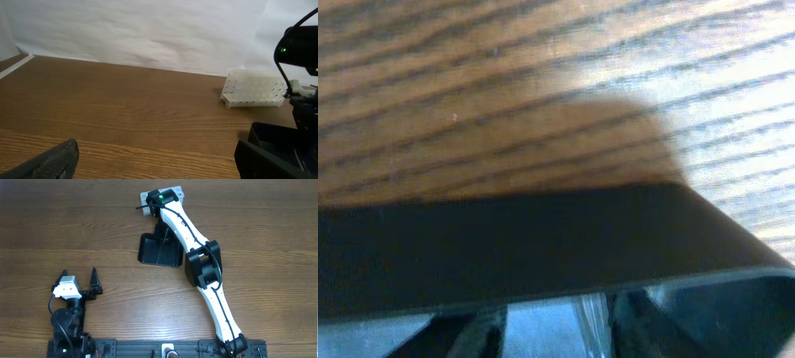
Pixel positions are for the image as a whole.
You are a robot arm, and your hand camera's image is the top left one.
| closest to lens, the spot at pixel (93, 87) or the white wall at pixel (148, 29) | the spot at pixel (93, 87) |
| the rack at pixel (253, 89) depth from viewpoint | 44 cm |
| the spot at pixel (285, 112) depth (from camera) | 46 cm |
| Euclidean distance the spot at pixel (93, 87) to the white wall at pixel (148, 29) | 28 cm |
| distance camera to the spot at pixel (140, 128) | 35 cm |
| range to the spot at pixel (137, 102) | 44 cm |
